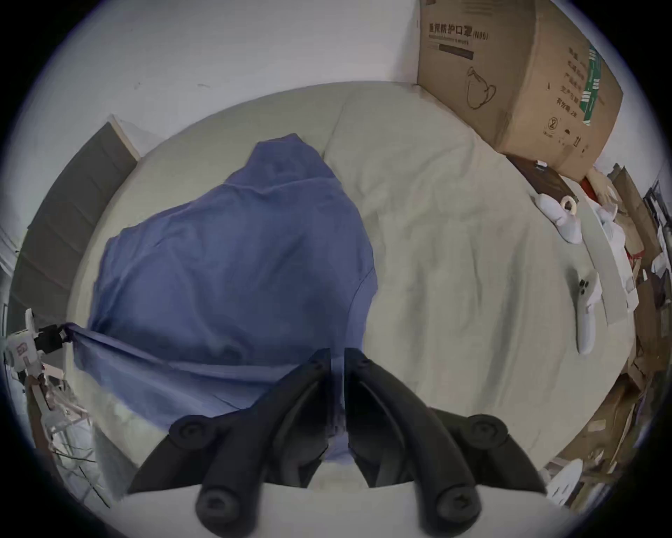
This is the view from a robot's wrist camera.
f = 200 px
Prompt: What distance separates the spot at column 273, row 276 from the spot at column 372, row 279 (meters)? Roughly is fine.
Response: about 0.10 metres

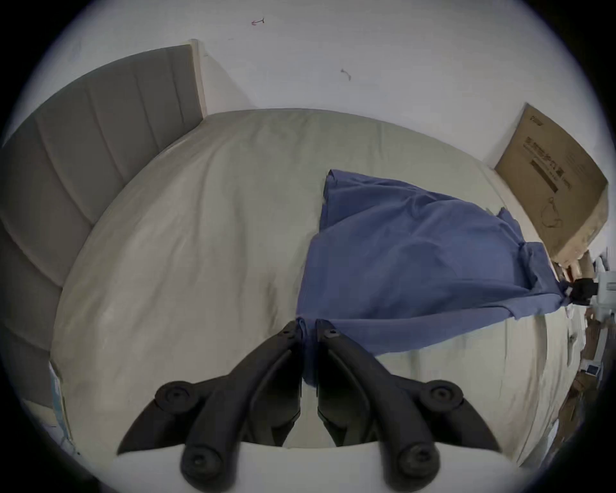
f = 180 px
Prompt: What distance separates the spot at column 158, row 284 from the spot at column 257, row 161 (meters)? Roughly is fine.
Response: about 0.26 metres

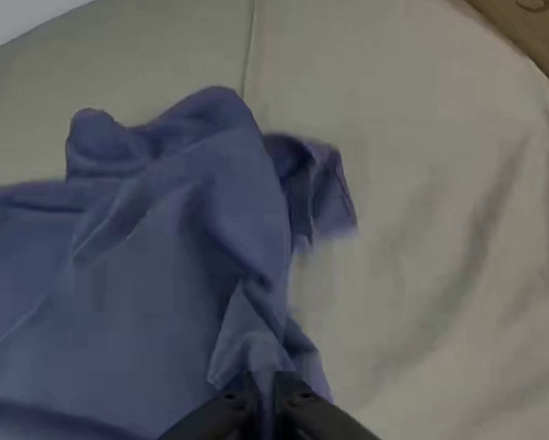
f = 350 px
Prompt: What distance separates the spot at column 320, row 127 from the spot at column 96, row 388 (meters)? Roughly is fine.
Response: about 0.24 metres

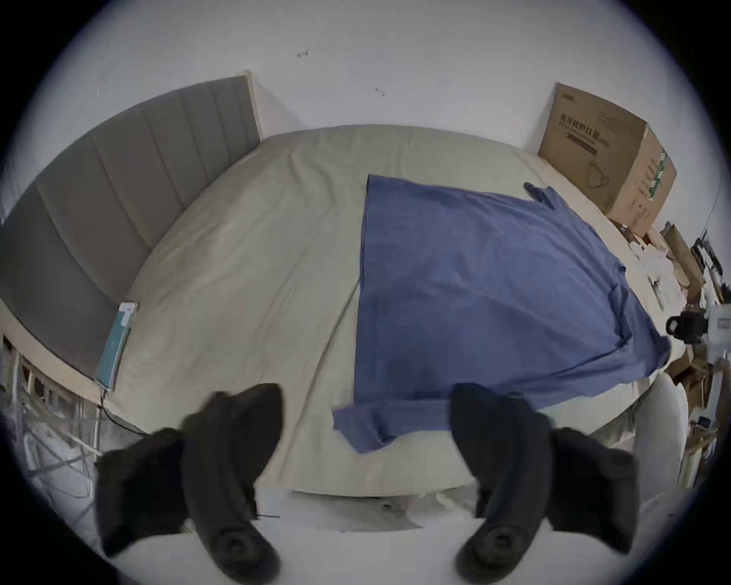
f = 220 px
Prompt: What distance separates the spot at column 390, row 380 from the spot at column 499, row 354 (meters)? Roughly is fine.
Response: about 0.13 metres

